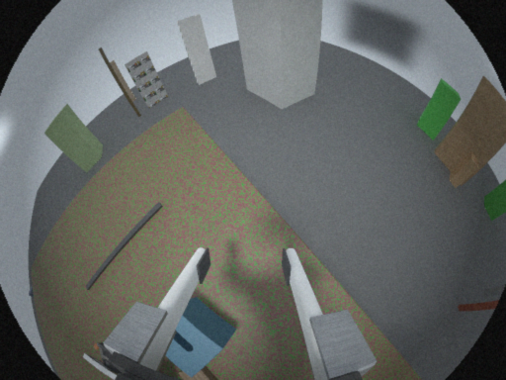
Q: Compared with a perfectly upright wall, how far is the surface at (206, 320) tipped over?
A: 0 degrees
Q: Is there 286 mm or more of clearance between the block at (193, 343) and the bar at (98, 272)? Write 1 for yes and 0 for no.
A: 0
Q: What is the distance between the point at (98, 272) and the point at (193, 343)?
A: 263 mm
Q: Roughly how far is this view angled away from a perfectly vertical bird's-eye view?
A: 28 degrees
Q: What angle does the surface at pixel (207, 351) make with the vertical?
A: 90 degrees
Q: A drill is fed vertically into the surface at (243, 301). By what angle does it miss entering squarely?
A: 0 degrees
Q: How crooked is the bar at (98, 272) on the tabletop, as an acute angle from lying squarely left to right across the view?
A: 45 degrees
